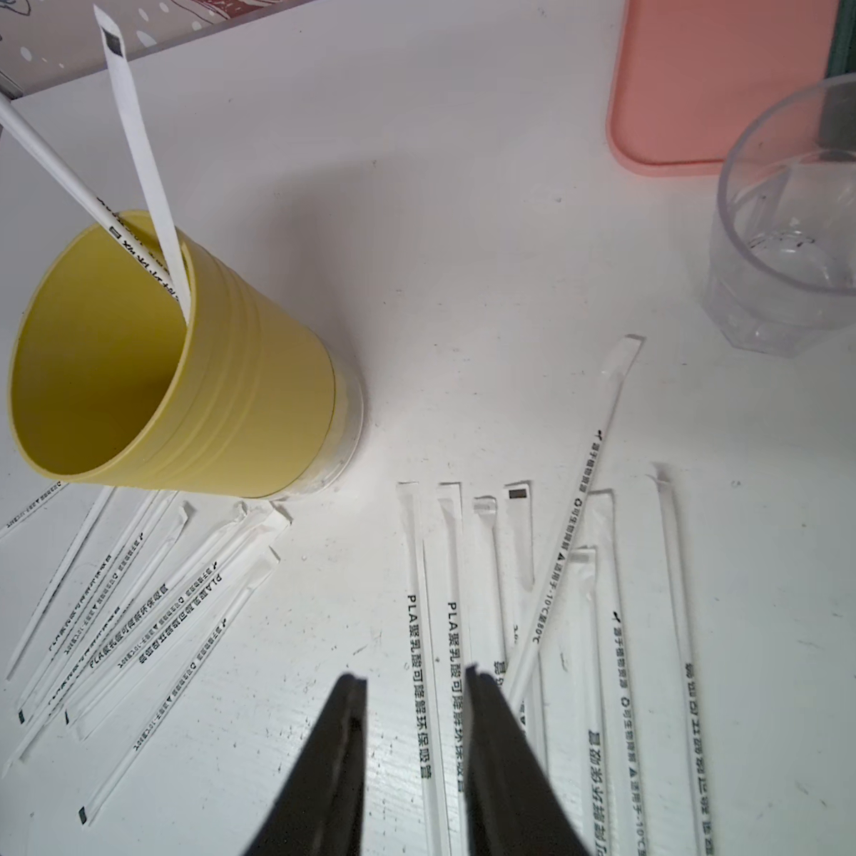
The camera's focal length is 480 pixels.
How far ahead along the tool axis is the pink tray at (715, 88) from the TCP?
27.7 centimetres

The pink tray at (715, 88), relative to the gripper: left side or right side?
right

